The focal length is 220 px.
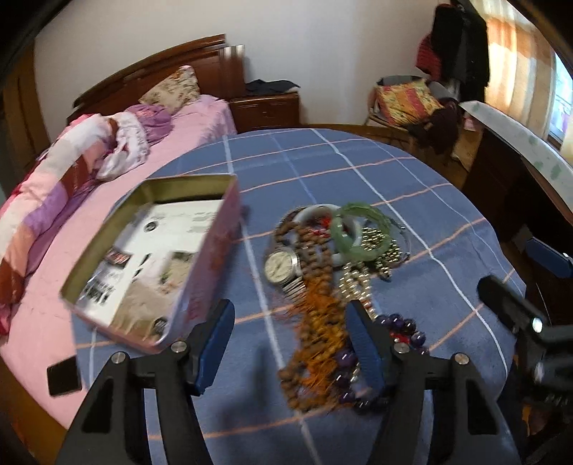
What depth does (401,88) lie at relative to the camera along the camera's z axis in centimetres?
105.6

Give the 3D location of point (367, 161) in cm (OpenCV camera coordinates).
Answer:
(13.1, -14.3, 33.1)

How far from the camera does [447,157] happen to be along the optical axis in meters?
1.59

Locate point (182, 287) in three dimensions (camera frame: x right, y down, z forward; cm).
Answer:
(-7.1, 2.7, 13.4)

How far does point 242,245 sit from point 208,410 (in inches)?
6.32

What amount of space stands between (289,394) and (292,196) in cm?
22.5

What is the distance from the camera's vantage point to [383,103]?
1.12 m

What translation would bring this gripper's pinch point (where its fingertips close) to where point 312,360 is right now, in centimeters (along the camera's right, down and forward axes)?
(1.6, 4.1, 0.4)

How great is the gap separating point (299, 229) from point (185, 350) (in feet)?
0.50

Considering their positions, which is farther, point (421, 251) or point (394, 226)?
point (394, 226)

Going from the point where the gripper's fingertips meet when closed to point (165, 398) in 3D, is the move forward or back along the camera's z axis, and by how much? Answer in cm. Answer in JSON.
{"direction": "back", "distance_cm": 8.3}

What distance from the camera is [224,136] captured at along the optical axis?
405mm

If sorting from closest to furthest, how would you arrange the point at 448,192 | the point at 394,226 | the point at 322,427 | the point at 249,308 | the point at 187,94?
the point at 322,427 < the point at 249,308 < the point at 394,226 < the point at 448,192 < the point at 187,94

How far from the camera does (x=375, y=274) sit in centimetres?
19.6

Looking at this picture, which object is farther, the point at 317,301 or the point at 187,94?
the point at 187,94

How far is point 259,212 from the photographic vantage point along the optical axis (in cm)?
26.0

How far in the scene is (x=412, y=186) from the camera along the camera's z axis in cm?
28.5

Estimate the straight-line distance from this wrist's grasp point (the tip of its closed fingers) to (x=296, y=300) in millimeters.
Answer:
52

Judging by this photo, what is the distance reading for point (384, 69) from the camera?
4.680 ft

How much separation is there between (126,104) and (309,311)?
2.21 meters

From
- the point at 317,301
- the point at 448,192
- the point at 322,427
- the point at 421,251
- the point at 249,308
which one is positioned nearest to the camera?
the point at 322,427

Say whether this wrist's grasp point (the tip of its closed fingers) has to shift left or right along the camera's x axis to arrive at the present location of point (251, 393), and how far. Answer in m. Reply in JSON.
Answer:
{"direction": "left", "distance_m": 0.026}

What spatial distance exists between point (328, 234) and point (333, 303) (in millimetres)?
88

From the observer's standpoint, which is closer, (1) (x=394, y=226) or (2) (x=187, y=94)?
(1) (x=394, y=226)

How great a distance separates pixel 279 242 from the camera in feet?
0.71

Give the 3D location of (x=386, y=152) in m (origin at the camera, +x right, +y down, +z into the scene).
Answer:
(0.177, -0.172, 0.347)
